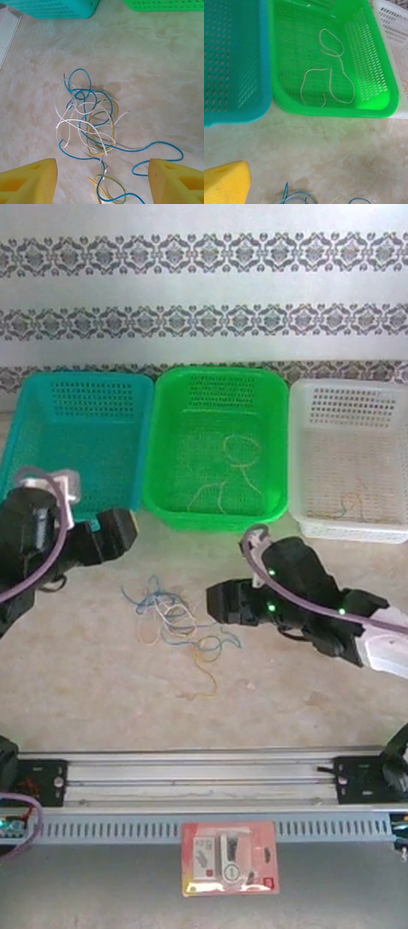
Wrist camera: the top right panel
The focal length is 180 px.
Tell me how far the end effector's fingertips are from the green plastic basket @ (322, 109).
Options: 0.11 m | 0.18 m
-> 0.18 m
